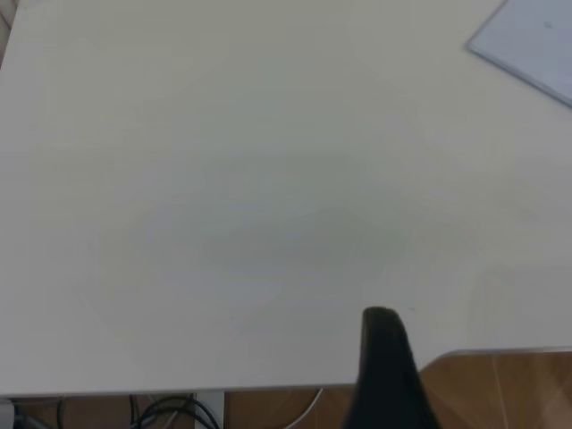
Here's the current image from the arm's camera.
I'd like the distance from the camera to the bag @ (x=536, y=44).
Approximately 59.1 cm.
Estimate depth: the surface at (x=52, y=272).
Approximately 47.7 cm.
What's the distance from my viewpoint to the surface at (x=275, y=207)?
Approximately 50.5 cm.
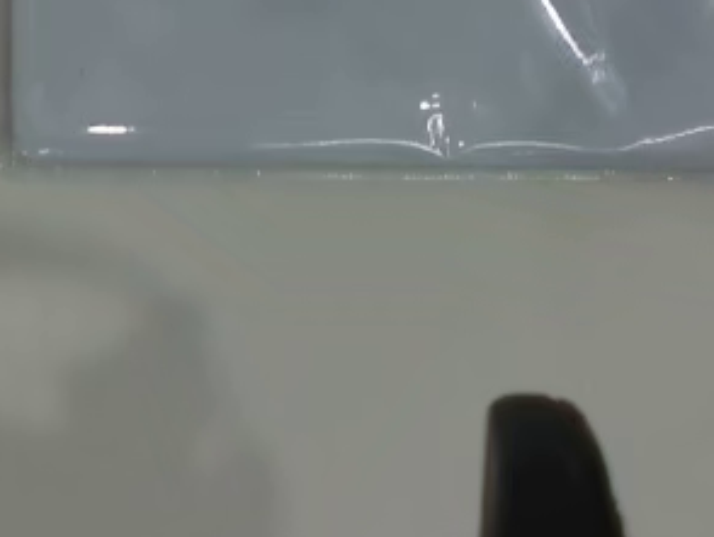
I'd like the distance from the camera to the surface at (x=304, y=448).
Approximately 35.9 cm.
Estimate depth: the surface at (x=64, y=161).
Approximately 34.2 cm.
What's the distance from my viewpoint to the surface at (x=678, y=181)?
Approximately 39.4 cm.
